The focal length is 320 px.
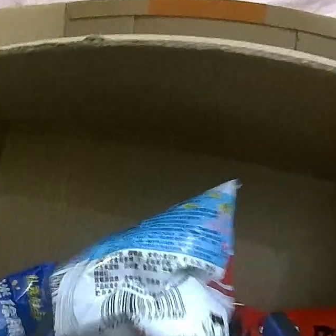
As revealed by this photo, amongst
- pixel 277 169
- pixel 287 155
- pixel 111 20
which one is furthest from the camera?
pixel 111 20

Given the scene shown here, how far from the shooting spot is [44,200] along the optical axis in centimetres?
20.4

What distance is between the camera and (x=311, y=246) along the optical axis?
166 millimetres

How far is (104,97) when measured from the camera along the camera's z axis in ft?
0.479

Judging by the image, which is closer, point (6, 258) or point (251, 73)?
point (251, 73)

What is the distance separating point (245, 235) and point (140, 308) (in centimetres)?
9.7

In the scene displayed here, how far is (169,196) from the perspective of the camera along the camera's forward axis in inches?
7.45

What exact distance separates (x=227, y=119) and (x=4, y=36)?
0.604 feet

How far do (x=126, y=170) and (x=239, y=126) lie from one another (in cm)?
8.2

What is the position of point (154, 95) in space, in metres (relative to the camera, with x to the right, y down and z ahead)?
(-0.006, -0.031, 0.135)

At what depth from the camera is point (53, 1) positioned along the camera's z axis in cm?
40.9

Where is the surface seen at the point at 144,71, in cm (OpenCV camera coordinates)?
(-0.9, -3.6, 11.8)

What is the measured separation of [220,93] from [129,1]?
7.75 inches

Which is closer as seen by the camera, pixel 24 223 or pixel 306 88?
pixel 306 88

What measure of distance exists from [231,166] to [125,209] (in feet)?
0.221

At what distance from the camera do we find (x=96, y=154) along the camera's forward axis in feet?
0.674

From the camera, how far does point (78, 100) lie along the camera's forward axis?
0.502ft

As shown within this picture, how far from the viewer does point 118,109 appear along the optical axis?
15.7cm

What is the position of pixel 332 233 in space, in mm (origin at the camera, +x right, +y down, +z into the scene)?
(94, 34, 166)

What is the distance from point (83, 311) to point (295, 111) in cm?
10.6

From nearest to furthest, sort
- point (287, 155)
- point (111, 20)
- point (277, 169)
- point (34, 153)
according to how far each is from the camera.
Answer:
point (287, 155), point (277, 169), point (34, 153), point (111, 20)

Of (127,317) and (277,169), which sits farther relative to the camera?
(277,169)

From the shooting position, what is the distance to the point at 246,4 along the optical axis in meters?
0.243
